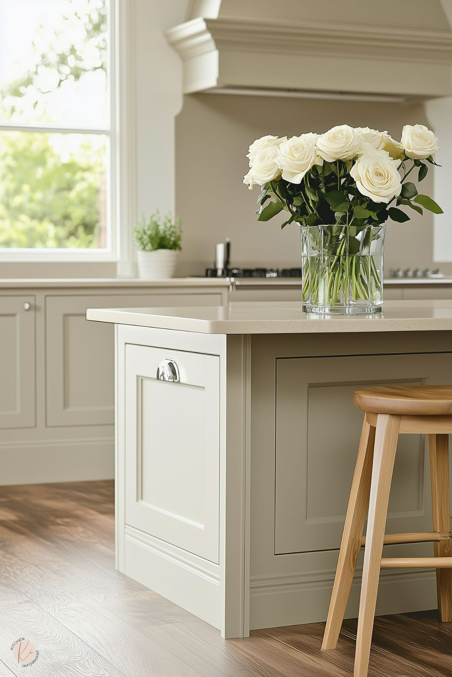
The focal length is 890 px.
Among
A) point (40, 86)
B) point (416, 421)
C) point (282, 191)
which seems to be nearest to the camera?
point (416, 421)

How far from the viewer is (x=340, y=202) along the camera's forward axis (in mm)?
2254

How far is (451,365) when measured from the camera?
250 centimetres

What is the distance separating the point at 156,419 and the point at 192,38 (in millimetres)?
2652

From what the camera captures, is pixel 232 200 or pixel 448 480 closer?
pixel 448 480

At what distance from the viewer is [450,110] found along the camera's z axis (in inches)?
213

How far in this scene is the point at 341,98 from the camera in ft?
16.7

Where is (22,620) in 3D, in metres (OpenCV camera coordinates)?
(-0.54, 0.75, 2.37)

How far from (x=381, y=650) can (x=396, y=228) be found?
3589 millimetres

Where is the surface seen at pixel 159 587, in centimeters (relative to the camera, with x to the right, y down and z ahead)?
(-19, 73, 259)

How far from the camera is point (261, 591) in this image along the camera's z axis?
2312mm

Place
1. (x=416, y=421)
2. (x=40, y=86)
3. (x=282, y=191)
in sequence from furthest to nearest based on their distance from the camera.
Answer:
(x=40, y=86)
(x=282, y=191)
(x=416, y=421)

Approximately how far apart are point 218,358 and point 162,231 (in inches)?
102

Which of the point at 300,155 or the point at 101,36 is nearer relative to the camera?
the point at 300,155

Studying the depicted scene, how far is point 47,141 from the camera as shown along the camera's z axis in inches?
189

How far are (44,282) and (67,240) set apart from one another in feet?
2.75

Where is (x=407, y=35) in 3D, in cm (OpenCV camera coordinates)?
(95, -159, 466)

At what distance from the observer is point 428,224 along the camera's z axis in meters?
5.45

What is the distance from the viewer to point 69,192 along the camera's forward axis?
4863 mm

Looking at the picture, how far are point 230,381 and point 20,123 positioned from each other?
9.82 ft

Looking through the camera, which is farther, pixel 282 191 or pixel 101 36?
pixel 101 36

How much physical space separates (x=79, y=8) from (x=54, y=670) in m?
3.71

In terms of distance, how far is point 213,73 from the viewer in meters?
4.52
